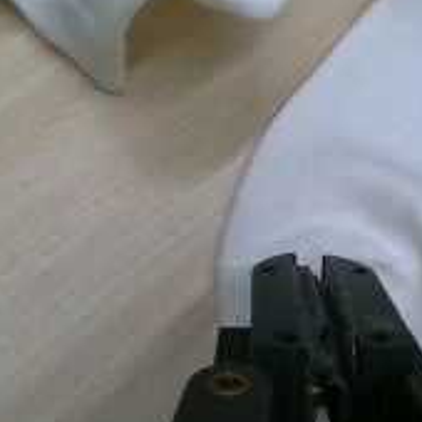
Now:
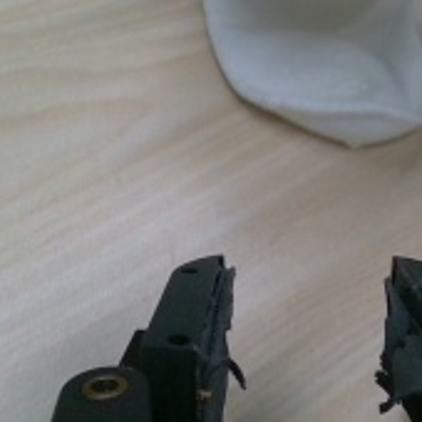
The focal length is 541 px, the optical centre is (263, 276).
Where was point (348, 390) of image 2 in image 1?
[136, 305]
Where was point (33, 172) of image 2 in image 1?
out of view
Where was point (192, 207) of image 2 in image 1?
out of view
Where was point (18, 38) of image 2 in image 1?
out of view
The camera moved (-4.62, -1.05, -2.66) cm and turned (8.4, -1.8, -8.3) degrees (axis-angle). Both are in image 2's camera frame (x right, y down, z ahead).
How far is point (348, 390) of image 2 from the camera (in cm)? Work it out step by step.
Same point in image 1: (136, 305)
Lens distortion: small
Corrected for the turn = (136, 305) rotated by (-8.4, 1.8, 8.3) degrees = (143, 367)
Disparity in x = 143 - 348 = -205 px
Pixels from centre = 143 - 263 = -120 px
Depth = (focal length * move right - pixels from centre * move ahead) / disparity = (541 * (-4.62) - (-120) * (-2.66)) / (-205) = (-2499.42 - 319.2) / (-205) = -2818.62 / (-205) = 13.7 cm
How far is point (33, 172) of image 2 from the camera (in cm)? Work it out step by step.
Same point in image 1: out of view, so can't triangulate
Depth: about 14.7 cm
